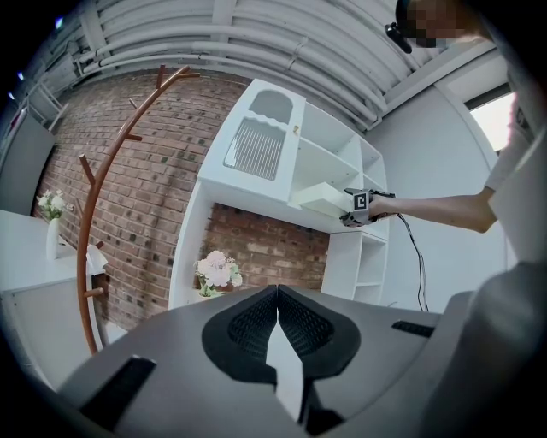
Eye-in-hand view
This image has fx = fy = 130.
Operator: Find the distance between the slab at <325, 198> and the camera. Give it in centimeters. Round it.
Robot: Roughly 38 cm.
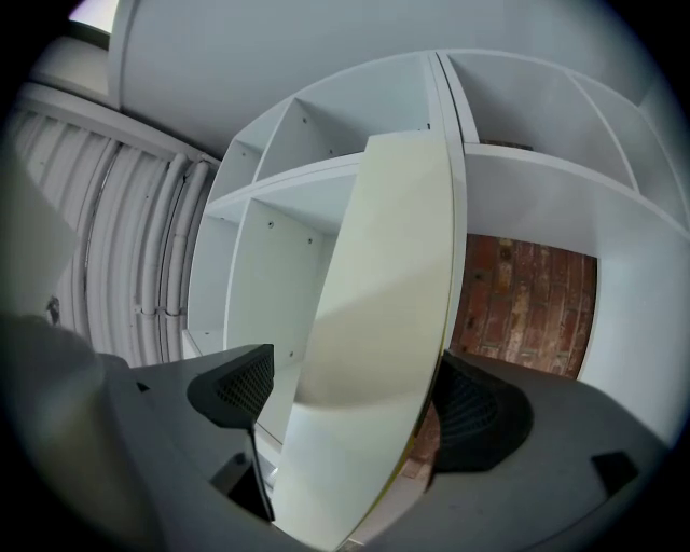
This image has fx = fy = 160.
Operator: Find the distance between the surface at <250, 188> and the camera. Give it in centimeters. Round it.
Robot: Roughly 27 cm.
